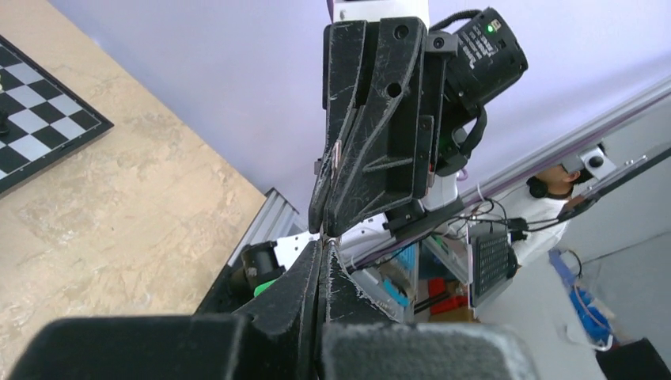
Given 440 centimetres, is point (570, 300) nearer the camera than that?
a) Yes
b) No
a) Yes
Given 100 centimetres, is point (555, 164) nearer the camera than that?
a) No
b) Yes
b) Yes
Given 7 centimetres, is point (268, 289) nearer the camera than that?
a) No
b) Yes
a) No
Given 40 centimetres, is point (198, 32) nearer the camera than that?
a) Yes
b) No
b) No
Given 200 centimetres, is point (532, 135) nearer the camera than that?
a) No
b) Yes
b) Yes
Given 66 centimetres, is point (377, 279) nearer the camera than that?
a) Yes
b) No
b) No
